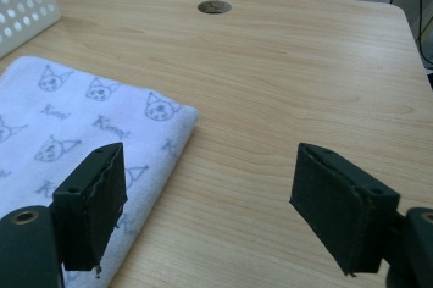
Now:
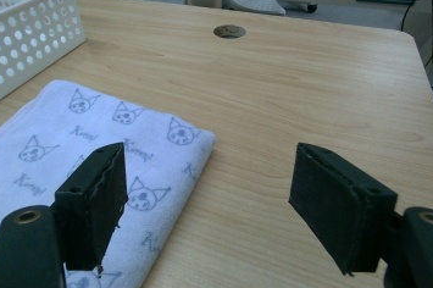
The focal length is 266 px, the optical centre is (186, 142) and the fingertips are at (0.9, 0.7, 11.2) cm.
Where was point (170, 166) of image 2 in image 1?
[148, 143]
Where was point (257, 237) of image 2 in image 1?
[243, 216]
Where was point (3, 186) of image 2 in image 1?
out of view
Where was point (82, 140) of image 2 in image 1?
[53, 120]
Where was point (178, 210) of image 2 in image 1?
[157, 190]
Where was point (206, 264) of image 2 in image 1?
[188, 246]
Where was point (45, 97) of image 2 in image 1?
[12, 74]
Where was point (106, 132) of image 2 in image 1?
[79, 110]
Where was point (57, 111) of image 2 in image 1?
[26, 90]
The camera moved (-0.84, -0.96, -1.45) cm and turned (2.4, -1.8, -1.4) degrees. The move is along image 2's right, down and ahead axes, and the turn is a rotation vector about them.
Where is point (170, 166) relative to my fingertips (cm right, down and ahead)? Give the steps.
Match in image 1: (148, 143)
Lens distortion: small
Without the rotation = (148, 143) rotated by (-2.4, 1.8, 1.4) degrees = (156, 153)
Parallax in x = 156 - 170 = -14 px
Pixels from centre = 156 - 186 = -30 px
Depth = (focal length * move right - pixels from centre * move ahead) / parallax = (266 * (-0.84) - (-30) * (-1.45)) / (-14) = (-223.44 - 43.5) / (-14) = -266.94 / (-14) = 19.1 cm
Right of the camera = (x - centre x) * depth / focal length = (170 - 186) * 19.1 / 266 = -1.1 cm
Down from the camera = (y - centre y) * depth / focal length = (166 - 142) * 19.1 / 266 = 1.7 cm
From the fingertips = (right, down, depth) - fingertips = (-1.1, 1.7, 19.1) - (0.9, 0.7, 11.2) = (-2.0, 1.0, 7.9) cm
Between the fingers? no
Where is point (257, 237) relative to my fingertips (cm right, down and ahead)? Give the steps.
Match in image 1: (243, 216)
Lens distortion: small
Without the rotation = (243, 216) rotated by (-2.4, 1.8, 1.4) degrees = (251, 230)
Parallax in y = 230 - 237 = -7 px, too small to triangulate
Estimated depth ~ 18.0 cm
Right of the camera = (x - centre x) * depth / focal length = (257 - 186) * 18.0 / 266 = 4.8 cm
Down from the camera = (y - centre y) * depth / focal length = (237 - 142) * 18.0 / 266 = 6.4 cm
From the fingertips = (right, down, depth) - fingertips = (4.8, 6.4, 18.0) - (0.9, 0.7, 11.2) = (3.9, 5.7, 6.8) cm
Between the fingers? no
